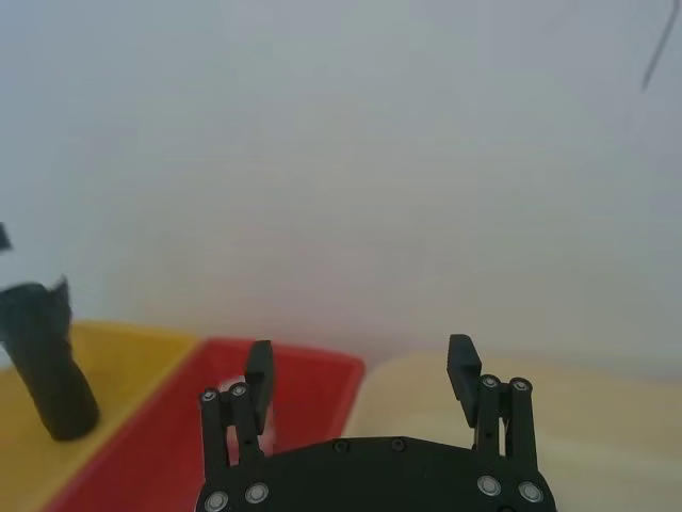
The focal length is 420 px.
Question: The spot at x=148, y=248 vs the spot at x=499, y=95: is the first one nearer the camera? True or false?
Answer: false

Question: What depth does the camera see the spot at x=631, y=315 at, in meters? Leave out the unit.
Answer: 0.337

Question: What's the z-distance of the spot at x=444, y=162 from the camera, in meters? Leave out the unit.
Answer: 0.318

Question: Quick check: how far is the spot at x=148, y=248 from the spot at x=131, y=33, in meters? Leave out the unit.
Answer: 0.193

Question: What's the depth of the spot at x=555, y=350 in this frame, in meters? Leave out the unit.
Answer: 0.365

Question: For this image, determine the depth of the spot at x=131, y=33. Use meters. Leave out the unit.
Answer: 0.328

